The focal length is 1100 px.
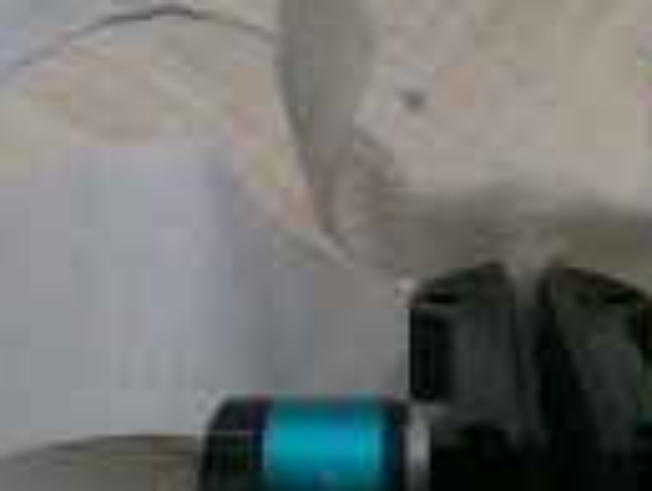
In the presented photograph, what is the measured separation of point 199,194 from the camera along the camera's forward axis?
0.402ft

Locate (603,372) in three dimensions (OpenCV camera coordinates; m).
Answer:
(0.022, 0.010, 0.087)

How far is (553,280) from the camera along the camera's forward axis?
0.362ft

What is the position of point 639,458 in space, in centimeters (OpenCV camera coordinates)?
(2.2, 1.5, 7.5)

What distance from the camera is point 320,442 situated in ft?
0.27

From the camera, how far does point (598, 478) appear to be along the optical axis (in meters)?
0.08

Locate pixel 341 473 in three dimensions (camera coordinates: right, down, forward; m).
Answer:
(0.001, 0.017, 0.082)

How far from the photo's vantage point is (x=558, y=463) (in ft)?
0.29

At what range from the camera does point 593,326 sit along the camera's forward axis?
95 millimetres

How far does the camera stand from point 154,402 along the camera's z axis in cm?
10.5

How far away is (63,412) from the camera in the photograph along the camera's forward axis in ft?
0.34

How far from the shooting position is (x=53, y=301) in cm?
11.2
